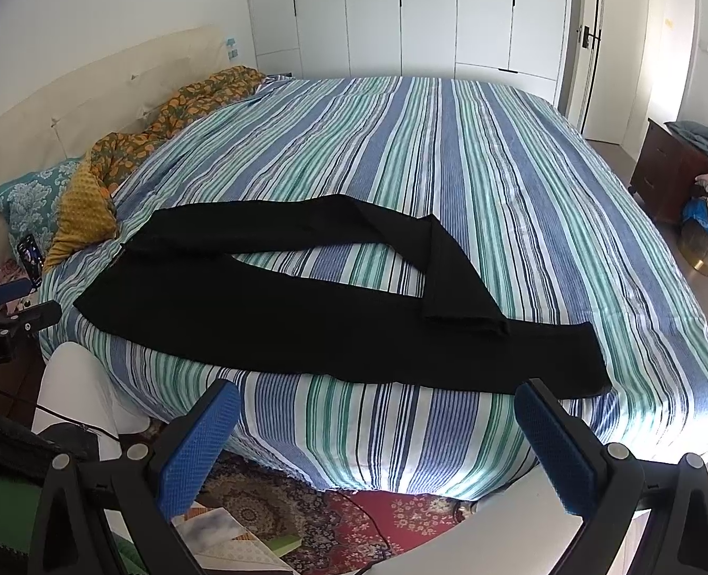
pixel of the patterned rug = x=350, y=520
